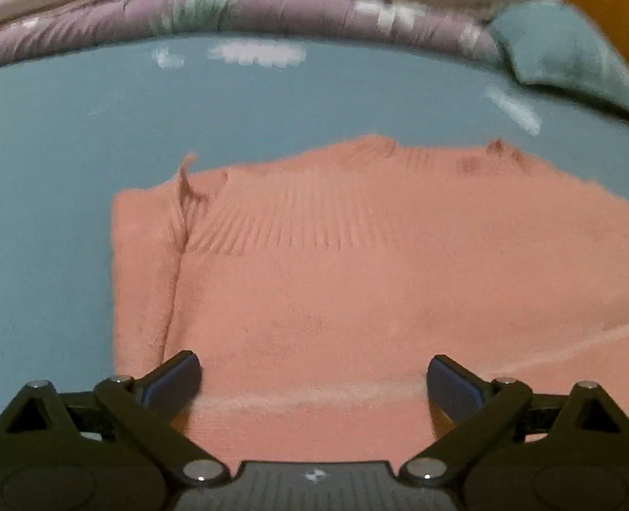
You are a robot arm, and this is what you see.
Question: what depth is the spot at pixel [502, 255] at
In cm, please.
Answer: 22cm

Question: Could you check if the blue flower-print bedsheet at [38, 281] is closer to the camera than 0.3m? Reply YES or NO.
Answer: YES

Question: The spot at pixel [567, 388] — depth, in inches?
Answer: 6in

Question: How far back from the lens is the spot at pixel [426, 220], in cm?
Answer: 23cm

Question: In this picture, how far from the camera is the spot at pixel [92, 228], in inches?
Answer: 8in

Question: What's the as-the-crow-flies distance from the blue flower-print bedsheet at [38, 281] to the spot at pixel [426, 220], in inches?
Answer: 9in

